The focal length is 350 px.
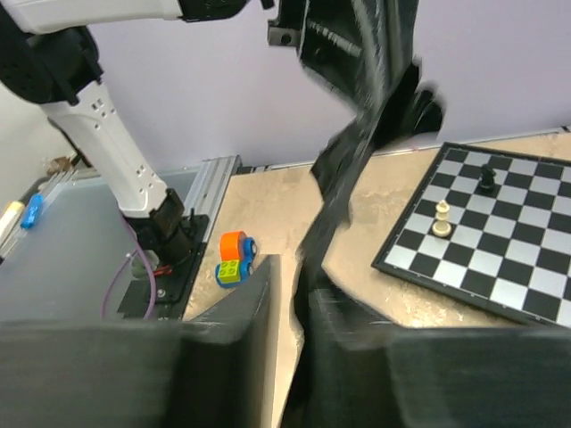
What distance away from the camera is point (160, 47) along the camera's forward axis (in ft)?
2.187

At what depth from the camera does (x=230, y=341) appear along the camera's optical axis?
42 mm

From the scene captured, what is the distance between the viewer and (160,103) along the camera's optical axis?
0.759 meters

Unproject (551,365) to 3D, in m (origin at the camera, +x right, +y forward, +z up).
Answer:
(0.023, 0.031, -0.013)

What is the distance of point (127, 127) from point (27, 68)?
0.476m

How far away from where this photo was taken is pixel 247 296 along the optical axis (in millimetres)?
96

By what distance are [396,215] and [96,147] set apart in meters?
0.463

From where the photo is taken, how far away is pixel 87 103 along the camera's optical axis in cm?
41.3

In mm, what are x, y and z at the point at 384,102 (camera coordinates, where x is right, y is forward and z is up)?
(38, 144, 48)

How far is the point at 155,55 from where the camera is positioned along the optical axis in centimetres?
68.0

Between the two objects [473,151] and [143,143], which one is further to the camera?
[143,143]

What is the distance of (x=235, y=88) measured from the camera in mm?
713

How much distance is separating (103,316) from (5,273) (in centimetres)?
34.2

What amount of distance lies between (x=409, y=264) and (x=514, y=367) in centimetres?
49.9

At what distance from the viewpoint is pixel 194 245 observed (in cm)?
65.4

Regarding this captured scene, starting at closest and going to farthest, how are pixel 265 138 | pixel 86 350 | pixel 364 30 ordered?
pixel 86 350 → pixel 364 30 → pixel 265 138

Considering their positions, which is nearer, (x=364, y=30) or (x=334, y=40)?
(x=364, y=30)

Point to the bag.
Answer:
[357,143]
